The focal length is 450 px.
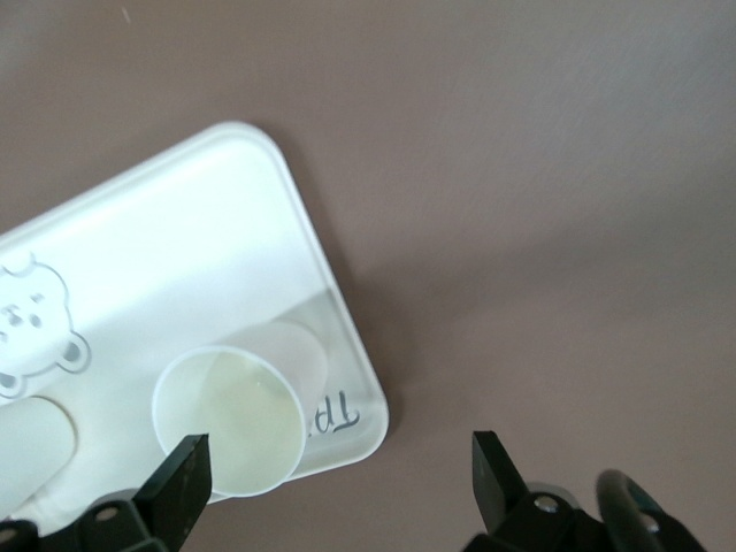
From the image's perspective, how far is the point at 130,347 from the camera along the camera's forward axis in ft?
0.988

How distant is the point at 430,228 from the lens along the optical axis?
259mm

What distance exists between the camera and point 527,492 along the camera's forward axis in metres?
0.112

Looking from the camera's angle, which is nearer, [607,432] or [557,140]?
[557,140]

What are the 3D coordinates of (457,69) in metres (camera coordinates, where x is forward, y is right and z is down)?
(0.243, 0.047, -0.114)

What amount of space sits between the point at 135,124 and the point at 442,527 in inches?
12.83

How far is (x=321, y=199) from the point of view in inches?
10.51

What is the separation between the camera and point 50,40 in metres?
0.278

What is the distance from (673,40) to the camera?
8.83 inches

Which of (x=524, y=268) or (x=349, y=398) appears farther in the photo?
(x=349, y=398)

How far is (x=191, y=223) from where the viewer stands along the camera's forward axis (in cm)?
27.8

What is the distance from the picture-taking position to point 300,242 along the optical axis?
26.9cm

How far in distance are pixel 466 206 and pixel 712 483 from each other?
0.217 m

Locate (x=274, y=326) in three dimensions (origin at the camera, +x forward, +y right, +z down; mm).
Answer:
(275, -60, 30)

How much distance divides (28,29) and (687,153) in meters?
0.395

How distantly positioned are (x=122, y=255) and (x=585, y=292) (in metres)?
0.288

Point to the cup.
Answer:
(230, 420)

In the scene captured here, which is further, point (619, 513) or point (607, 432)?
point (607, 432)
